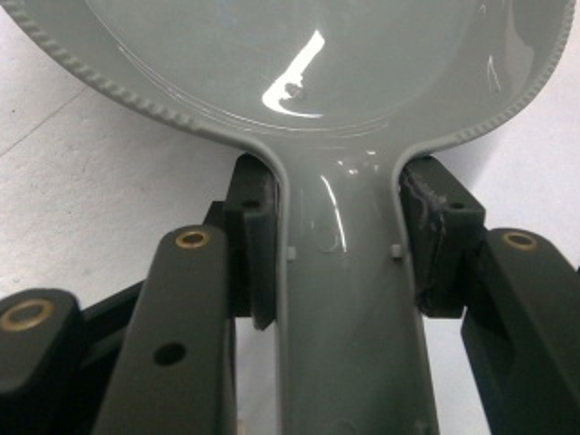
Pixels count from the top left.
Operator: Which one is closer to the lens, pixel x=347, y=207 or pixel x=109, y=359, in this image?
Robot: Pixel x=109, y=359, by the look of it.
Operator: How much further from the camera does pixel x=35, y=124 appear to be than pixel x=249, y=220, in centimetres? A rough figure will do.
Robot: Roughly 7 centimetres.
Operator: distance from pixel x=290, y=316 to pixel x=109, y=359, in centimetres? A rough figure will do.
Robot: About 4 centimetres.
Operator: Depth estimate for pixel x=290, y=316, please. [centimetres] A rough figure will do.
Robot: It's roughly 9 centimetres from the lens.
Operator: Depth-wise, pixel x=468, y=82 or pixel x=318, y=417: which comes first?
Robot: Pixel x=318, y=417 is nearer.
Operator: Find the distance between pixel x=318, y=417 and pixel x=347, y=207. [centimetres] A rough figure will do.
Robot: ~5 centimetres
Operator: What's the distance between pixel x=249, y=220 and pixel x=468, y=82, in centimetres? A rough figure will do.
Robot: Close to 9 centimetres.
